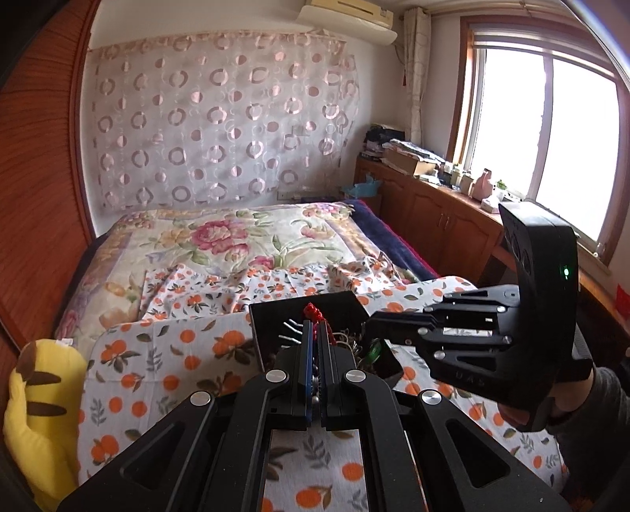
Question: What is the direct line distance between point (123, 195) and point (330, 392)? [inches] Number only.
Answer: 87

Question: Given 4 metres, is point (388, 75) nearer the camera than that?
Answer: yes

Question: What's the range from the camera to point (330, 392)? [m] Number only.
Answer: 0.07

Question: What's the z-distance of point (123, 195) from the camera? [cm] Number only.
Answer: 147

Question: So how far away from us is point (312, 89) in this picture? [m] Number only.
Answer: 1.60

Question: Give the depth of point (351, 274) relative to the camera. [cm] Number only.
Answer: 81

